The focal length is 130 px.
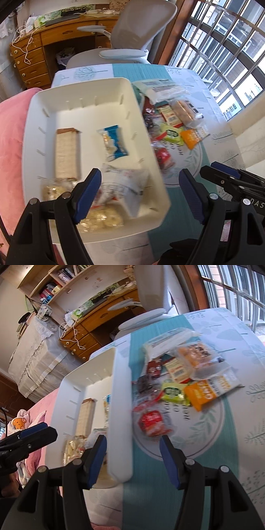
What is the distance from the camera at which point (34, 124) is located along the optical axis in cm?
22.0

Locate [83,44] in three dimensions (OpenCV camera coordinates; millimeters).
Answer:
(-583, -1044, 1129)

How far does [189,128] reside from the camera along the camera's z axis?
329 mm

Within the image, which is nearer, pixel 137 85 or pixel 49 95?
pixel 49 95

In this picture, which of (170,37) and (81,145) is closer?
(81,145)

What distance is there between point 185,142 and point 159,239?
264 millimetres

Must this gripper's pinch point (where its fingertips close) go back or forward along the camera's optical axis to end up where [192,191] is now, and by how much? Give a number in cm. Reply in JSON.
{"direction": "back", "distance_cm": 5.2}

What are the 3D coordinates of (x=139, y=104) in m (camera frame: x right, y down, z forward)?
(0.021, -0.079, 0.349)

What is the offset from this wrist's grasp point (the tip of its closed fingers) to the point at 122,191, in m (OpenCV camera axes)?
(-0.023, 0.054, 0.056)

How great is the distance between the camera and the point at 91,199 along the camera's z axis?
0.08 metres

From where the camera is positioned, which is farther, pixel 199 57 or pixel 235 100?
pixel 199 57

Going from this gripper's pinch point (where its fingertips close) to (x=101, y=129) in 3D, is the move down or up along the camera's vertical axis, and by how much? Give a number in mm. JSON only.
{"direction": "up", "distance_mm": 48}

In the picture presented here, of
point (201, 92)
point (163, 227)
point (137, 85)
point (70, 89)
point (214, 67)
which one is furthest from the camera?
point (214, 67)

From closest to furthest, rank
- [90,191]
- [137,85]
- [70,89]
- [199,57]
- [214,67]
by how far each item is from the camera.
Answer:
1. [90,191]
2. [70,89]
3. [137,85]
4. [214,67]
5. [199,57]

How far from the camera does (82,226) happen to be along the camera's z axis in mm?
159

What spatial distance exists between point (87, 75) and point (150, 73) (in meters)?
0.24

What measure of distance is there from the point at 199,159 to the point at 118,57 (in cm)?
48.7

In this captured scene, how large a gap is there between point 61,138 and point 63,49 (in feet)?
4.94

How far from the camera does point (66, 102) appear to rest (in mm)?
290

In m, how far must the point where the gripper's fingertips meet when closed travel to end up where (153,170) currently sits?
0.09

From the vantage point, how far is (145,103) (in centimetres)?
35.1

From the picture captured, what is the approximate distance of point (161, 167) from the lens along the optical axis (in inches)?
10.24

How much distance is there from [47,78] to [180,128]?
4.407ft

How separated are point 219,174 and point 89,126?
290 mm

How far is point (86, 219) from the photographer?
0.17m

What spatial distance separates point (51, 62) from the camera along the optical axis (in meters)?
0.95

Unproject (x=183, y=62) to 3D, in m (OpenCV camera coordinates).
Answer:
(0.374, -0.532, 0.773)
